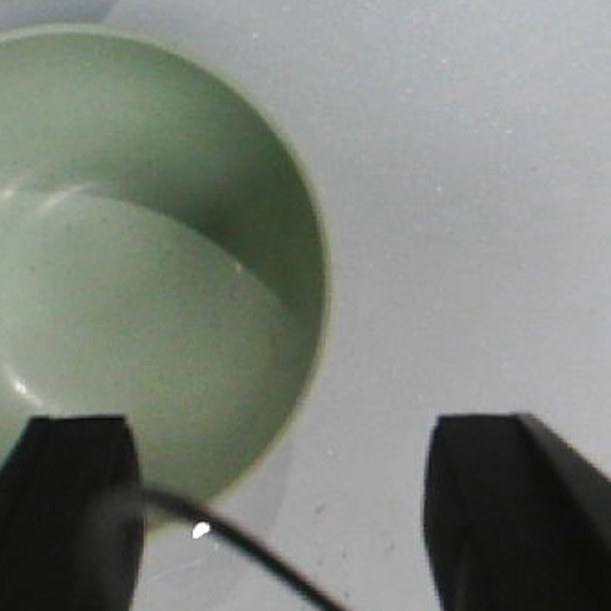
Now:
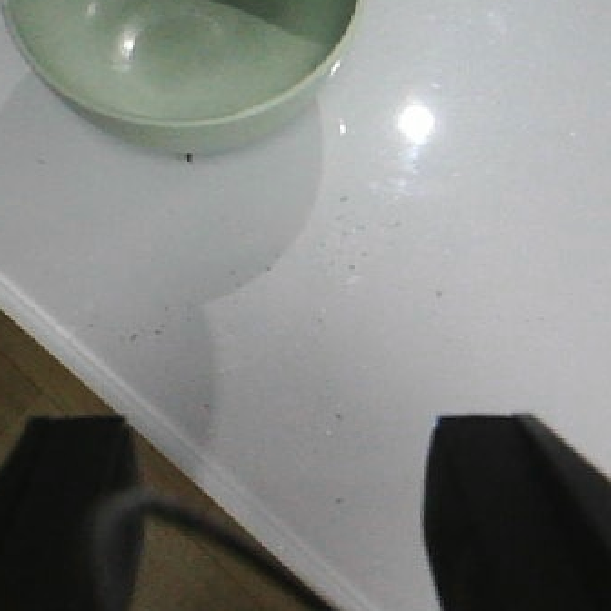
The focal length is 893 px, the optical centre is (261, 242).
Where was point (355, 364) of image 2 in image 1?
out of view
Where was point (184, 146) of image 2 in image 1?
hidden
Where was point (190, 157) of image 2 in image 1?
hidden
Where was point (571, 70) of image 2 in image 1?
out of view
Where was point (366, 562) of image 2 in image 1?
out of view
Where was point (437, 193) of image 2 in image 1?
hidden
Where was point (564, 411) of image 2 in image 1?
out of view
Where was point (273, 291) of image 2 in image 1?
out of view
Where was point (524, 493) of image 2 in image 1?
on the gripper
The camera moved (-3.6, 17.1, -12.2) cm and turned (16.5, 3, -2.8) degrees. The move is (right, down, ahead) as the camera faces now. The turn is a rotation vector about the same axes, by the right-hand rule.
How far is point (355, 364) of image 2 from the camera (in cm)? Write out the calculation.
Same point in image 1: out of view, so can't triangulate
Estimated depth ≈ 32.7 cm
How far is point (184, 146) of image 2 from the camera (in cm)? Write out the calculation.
Same point in image 1: hidden, so can't triangulate
Estimated depth ≈ 31.6 cm
